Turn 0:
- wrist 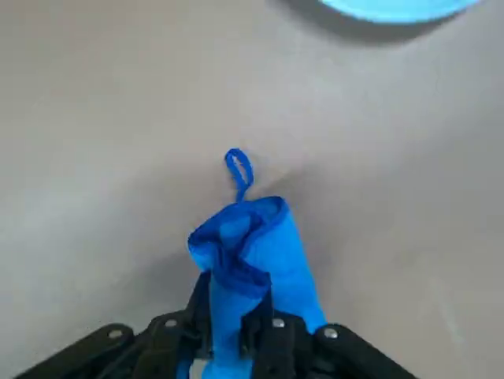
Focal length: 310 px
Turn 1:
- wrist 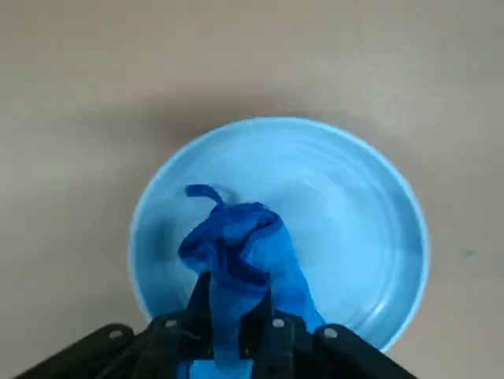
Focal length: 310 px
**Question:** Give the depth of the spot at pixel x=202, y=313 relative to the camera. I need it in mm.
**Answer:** 109

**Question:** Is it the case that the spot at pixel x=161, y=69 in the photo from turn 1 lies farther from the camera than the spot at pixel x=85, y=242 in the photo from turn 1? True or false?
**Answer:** false

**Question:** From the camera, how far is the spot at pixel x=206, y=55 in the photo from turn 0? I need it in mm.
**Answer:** 212

